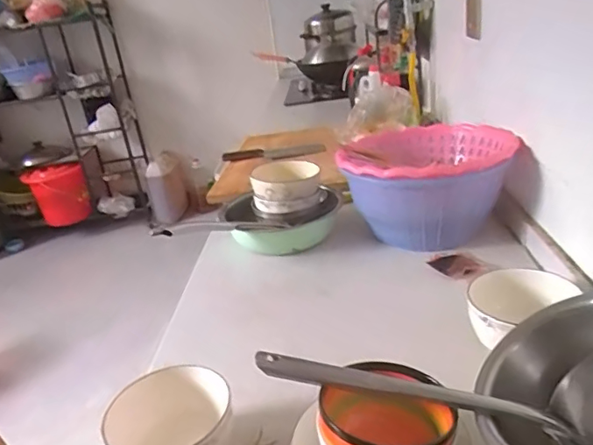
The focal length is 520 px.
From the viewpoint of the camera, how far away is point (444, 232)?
878mm

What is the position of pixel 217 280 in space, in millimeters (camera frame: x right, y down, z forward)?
(-135, 100, 892)

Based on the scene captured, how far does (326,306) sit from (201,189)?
7.222 feet

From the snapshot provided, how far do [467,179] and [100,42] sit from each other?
2.363 meters

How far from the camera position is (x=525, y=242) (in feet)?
2.812

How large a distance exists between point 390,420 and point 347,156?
482mm

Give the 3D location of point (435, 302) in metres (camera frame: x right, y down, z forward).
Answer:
(0.214, 0.123, 0.808)

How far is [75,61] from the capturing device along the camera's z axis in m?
2.628

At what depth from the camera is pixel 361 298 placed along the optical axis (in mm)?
860

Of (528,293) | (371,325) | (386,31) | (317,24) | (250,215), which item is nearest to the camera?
(528,293)

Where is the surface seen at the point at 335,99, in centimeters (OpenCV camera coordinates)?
(14.9, -47.6, 202.6)

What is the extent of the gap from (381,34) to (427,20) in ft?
0.431

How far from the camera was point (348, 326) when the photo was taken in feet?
2.629

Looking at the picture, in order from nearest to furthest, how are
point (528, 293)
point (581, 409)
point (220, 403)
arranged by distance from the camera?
1. point (581, 409)
2. point (220, 403)
3. point (528, 293)

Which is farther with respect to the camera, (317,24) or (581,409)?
(317,24)

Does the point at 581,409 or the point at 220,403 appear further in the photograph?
the point at 220,403

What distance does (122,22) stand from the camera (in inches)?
105.22

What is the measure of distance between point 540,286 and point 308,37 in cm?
187.4

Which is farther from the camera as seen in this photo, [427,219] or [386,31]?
[386,31]

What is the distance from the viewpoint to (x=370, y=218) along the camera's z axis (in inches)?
35.46

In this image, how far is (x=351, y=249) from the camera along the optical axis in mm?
971

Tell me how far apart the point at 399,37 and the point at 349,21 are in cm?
80.0

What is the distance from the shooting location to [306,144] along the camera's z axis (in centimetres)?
149.1
